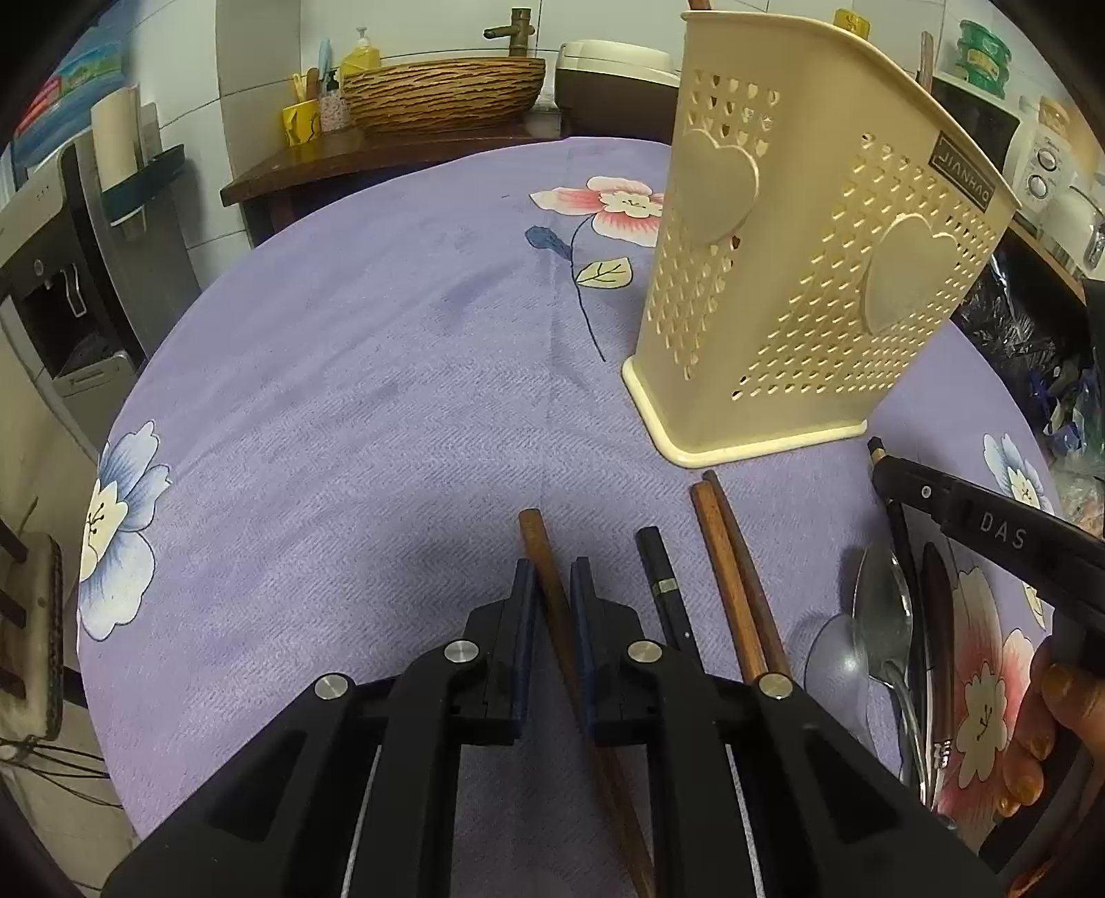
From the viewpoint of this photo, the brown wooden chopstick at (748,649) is 116 mm away.
